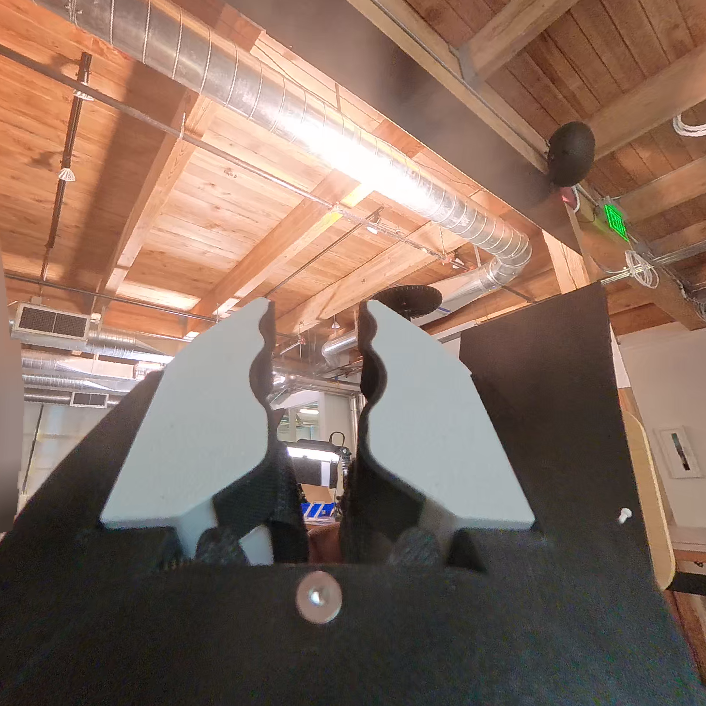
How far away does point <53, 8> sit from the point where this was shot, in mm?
1262 millimeters
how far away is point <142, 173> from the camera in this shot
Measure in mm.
3015 millimeters
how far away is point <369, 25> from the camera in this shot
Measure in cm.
169.4 centimeters
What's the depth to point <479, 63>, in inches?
88.2 inches
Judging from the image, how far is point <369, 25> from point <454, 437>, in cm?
220.8 centimeters
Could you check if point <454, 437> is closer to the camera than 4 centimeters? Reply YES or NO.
NO
